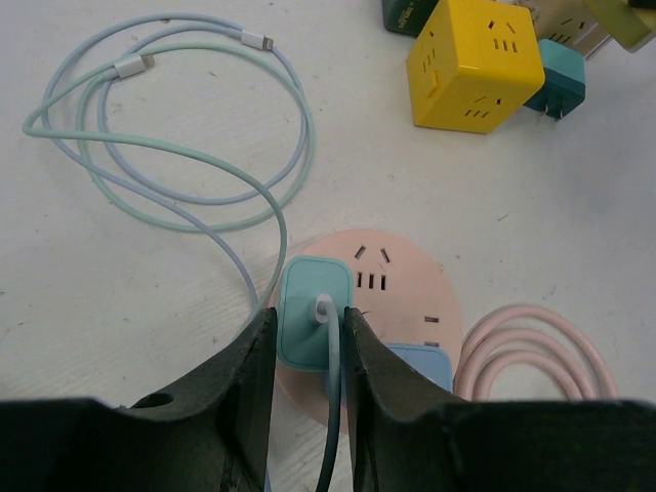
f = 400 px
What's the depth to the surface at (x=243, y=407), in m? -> 0.081 m
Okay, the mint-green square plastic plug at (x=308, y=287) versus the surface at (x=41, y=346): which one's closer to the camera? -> the mint-green square plastic plug at (x=308, y=287)
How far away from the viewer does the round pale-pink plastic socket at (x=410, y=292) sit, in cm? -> 20.5 cm
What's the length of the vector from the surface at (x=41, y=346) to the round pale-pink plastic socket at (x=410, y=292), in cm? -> 17.8 cm
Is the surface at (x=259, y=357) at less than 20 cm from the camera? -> yes
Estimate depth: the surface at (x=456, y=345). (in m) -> 0.204 m
